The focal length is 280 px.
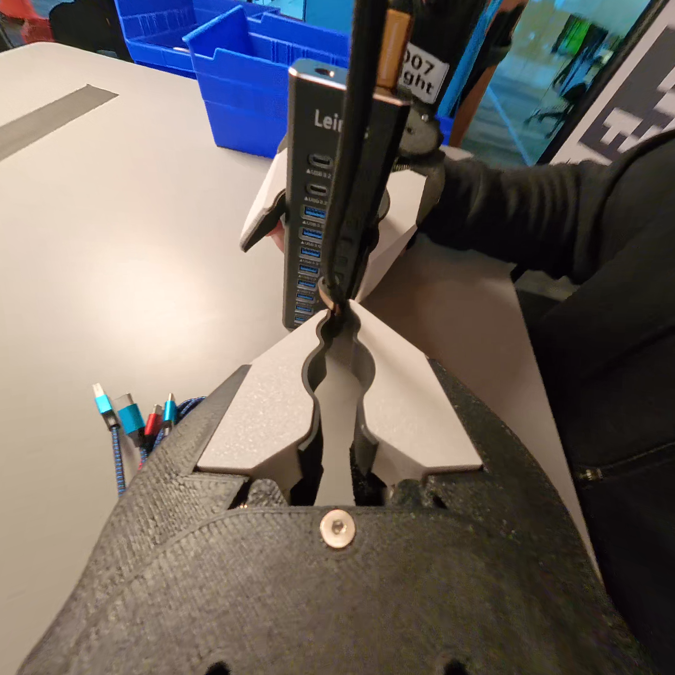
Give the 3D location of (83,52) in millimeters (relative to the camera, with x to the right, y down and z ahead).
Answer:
(-424, -476, 473)

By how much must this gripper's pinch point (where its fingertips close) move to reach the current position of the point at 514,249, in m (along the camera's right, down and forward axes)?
(0.209, -0.088, 0.181)

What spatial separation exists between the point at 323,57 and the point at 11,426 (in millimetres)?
587

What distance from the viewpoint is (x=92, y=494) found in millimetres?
158

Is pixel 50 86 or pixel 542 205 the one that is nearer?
pixel 542 205

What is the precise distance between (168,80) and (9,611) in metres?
0.66

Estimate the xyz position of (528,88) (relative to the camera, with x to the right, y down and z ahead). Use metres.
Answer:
(2.699, -3.516, 3.992)

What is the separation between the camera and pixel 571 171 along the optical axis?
310 millimetres

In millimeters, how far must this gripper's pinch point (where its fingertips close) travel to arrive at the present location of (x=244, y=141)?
352

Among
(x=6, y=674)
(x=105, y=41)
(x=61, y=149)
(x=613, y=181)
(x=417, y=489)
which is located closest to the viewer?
(x=417, y=489)

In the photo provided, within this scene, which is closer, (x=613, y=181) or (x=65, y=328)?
(x=65, y=328)

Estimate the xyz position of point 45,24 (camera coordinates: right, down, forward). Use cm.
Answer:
(-205.8, -220.4, 199.4)

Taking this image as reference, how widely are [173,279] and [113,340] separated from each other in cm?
7.0

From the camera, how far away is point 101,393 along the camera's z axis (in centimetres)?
17.7

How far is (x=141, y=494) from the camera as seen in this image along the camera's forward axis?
60 millimetres

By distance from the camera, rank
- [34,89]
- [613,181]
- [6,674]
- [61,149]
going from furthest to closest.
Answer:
[34,89] → [61,149] → [613,181] → [6,674]

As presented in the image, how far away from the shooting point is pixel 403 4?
3.80 inches

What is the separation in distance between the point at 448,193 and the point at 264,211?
0.703ft

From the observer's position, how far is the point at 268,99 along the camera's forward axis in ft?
1.08

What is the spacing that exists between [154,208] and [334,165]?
0.857ft

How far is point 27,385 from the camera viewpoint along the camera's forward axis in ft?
0.60

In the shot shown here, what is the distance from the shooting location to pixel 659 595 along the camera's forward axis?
16.7 centimetres

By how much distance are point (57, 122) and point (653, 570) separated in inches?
27.47

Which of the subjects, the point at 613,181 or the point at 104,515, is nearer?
the point at 104,515

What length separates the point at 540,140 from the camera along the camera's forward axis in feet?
10.40

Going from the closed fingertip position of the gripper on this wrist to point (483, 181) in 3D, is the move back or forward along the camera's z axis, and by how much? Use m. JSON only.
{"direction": "forward", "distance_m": 0.134}

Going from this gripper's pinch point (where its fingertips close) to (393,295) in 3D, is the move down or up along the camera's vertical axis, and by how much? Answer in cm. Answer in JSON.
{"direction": "up", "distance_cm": 2.7}
